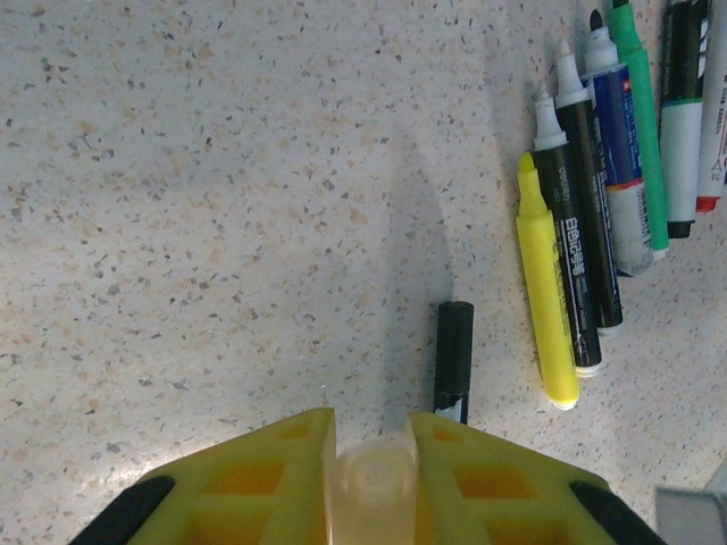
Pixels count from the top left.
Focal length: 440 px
Operator: If the black cap located at (456, 320) were packed so it is in the same image column as the white cap located at (571, 91), would that mean pushing it right?
Robot: yes
Operator: Viewed from the camera, which direction does the black cap located at (456, 320) move if it trades places with the white cap located at (571, 91): right or left?
Robot: right
